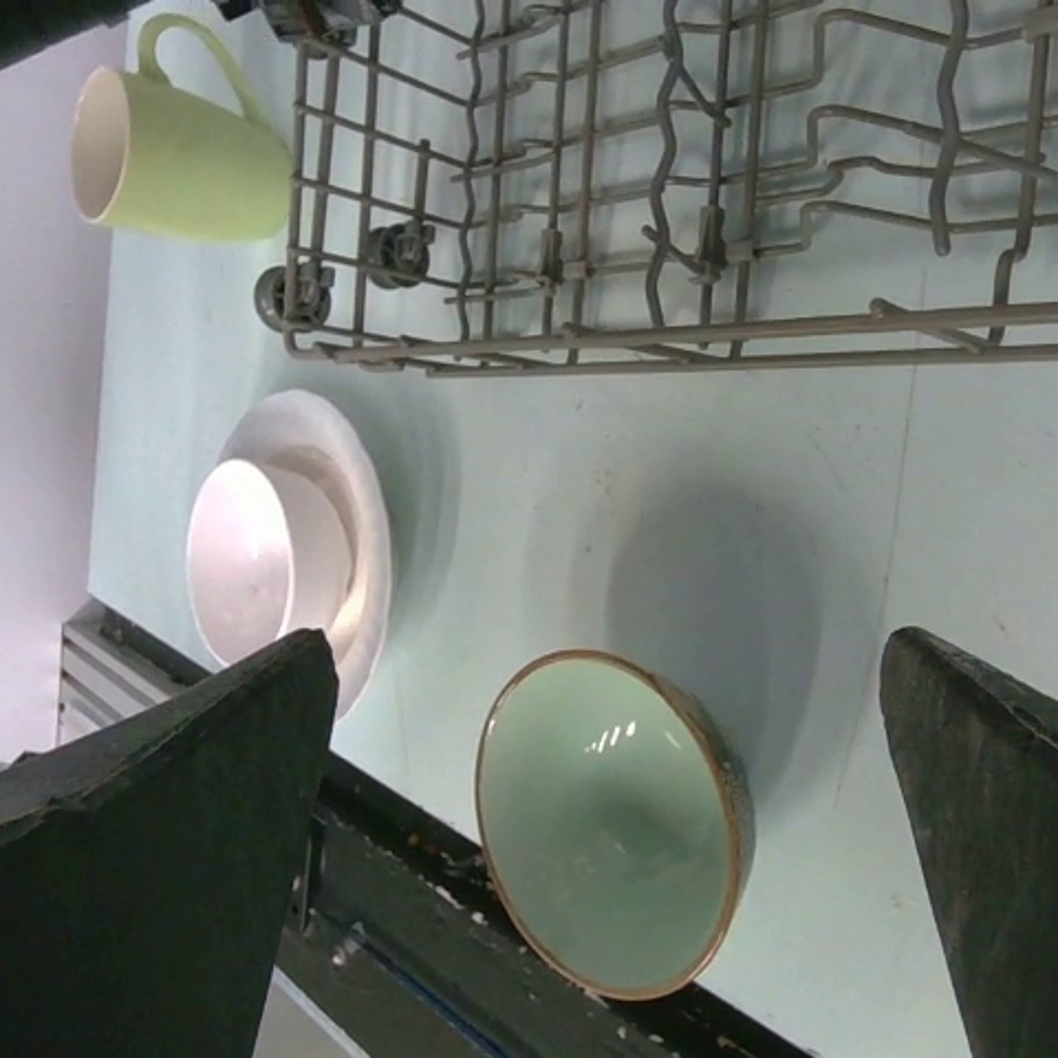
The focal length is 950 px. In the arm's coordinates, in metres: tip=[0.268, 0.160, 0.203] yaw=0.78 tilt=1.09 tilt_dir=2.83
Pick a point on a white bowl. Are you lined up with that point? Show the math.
White bowl: pixel (245, 545)
Going straight down, the gripper lands at: (1029, 592)
Gap right in the image ≈ -0.403 m
Gap up in the image ≈ 0.020 m
Image right, in the arm's axes = (cos(yaw), sin(yaw)) = (cos(0.78), sin(0.78)) = (0.711, 0.703)
Image up, in the arm's axes = (-sin(yaw), cos(yaw)) = (-0.703, 0.711)
Move = gap right × image right + gap up × image up = -0.403 × (0.711, 0.703) + 0.020 × (-0.703, 0.711) = (-0.301, -0.269) m
Goal = tip + move = (0.268, 0.160) + (-0.301, -0.269) = (-0.033, -0.109) m
Distance to move = √((-0.301)² + (-0.269)²) = 0.404 m
Lined up (within 0.02 m)? 0.404 ≥ 0.02, so no
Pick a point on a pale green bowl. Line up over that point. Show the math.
Pale green bowl: pixel (616, 816)
Going straight down, the gripper lands at: (1029, 592)
Gap right in the image ≈ -0.155 m
Gap up in the image ≈ -0.091 m
Image right, in the arm's axes = (cos(yaw), sin(yaw)) = (cos(0.78), sin(0.78)) = (0.711, 0.703)
Image up, in the arm's axes = (-sin(yaw), cos(yaw)) = (-0.703, 0.711)
Move = gap right × image right + gap up × image up = -0.155 × (0.711, 0.703) + (-0.091) × (-0.703, 0.711) = (-0.046, -0.174) m
Goal = tip + move = (0.268, 0.160) + (-0.046, -0.174) = (0.222, -0.014) m
Distance to move = √((-0.046)² + (-0.174)²) = 0.180 m
Lined up before moving (within 0.02 m)? 0.180 ≥ 0.02, so no
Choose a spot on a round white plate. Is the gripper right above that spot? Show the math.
Round white plate: pixel (292, 435)
Going straight down, the gripper lands at: (1029, 592)
Gap right in the image ≈ -0.370 m
Gap up in the image ≈ 0.079 m
Image right, in the arm's axes = (cos(yaw), sin(yaw)) = (cos(0.78), sin(0.78)) = (0.711, 0.703)
Image up, in the arm's axes = (-sin(yaw), cos(yaw)) = (-0.703, 0.711)
Move = gap right × image right + gap up × image up = -0.370 × (0.711, 0.703) + 0.079 × (-0.703, 0.711) = (-0.319, -0.204) m
Goal = tip + move = (0.268, 0.160) + (-0.319, -0.204) = (-0.051, -0.044) m
Distance to move = √((-0.319)² + (-0.204)²) = 0.379 m
Lined up (within 0.02 m)? 0.379 ≥ 0.02, so no
